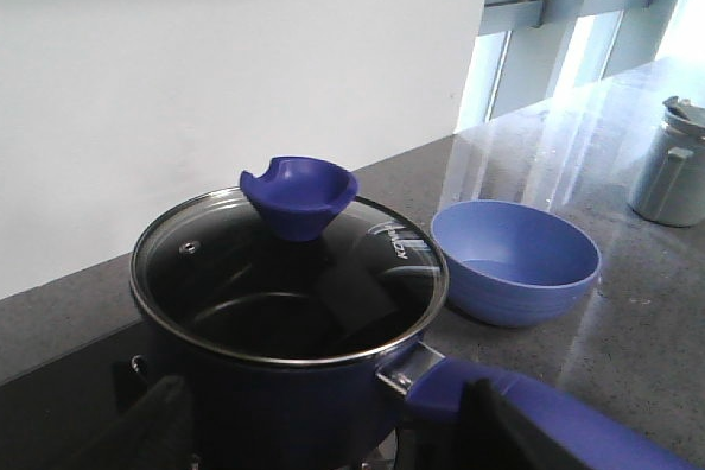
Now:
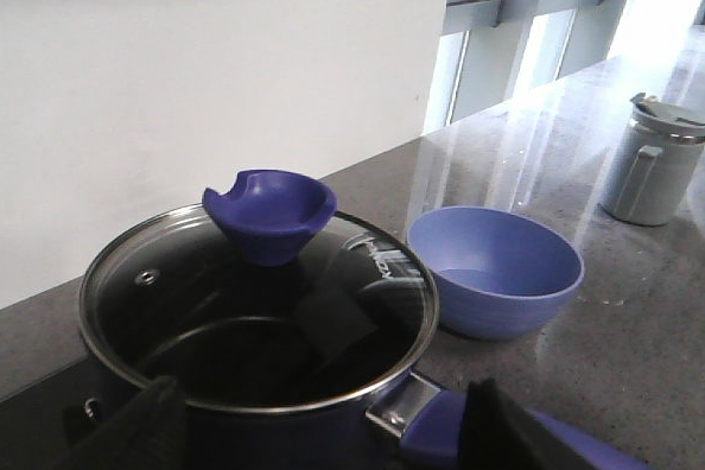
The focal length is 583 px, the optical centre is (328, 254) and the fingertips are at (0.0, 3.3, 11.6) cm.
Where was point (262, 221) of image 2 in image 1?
[291, 200]
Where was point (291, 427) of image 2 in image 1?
[308, 379]
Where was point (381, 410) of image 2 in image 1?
[390, 371]
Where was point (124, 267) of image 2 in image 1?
[170, 239]
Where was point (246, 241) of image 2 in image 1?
[276, 218]
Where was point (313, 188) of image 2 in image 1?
[338, 173]
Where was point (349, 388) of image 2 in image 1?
[361, 349]
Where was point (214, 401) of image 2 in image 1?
[242, 351]
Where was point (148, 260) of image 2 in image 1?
[191, 233]
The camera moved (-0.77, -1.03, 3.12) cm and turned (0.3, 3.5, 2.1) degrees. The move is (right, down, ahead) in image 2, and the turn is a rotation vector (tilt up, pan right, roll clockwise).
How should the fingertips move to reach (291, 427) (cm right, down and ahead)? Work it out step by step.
Same point in image 1: (308, 379)
Lens distortion: small
Corrected for the turn = (308, 379) rotated by (-0.3, -3.5, -2.1) degrees = (277, 384)
Shift in y = 384 − 427 = -43 px
Pixels from centre = 384 − 254 = 130 px
Depth = (focal length × move down − pixels from centre × move ahead) / shift = (583 × (-1.03) − 130 × 3.12) / (-43) = (-600.49 − 405.6) / (-43) = -1006.09 / (-43) = 23.4 cm
Right of the camera = (x − centre x) × depth / focal length = (291 − 328) × 23.4 / 583 = -1.5 cm
Down from the camera = (y − centre y) × depth / focal length = (427 − 254) × 23.4 / 583 = 6.9 cm
Offset = (right, down, depth) − fingertips = (-1.5, 6.9, 23.4) − (0.0, 3.3, 11.6) = (-1.5, 3.6, 11.8) cm
Would the fingertips close on that exact spot? no
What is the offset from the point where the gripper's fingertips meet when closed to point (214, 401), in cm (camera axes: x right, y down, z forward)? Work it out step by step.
Same point in image 1: (242, 351)
Lens distortion: small
Corrected for the turn = (242, 351) rotated by (-0.3, -3.5, -2.1) degrees = (209, 359)
Shift in y = 359 − 401 = -42 px
Pixels from centre = 359 − 254 = 105 px
Depth = (focal length × move down − pixels from centre × move ahead) / shift = (583 × (-1.03) − 105 × 3.12) / (-42) = (-600.49 − 327.6) / (-42) = -928.09 / (-42) = 22.1 cm
Right of the camera = (x − centre x) × depth / focal length = (214 − 328) × 22.1 / 583 = -4.3 cm
Down from the camera = (y − centre y) × depth / focal length = (401 − 254) × 22.1 / 583 = 5.6 cm
Offset = (right, down, depth) − fingertips = (-4.3, 5.6, 22.1) − (0.0, 3.3, 11.6) = (-4.3, 2.3, 10.5) cm
Would the fingertips close on that exact spot? no
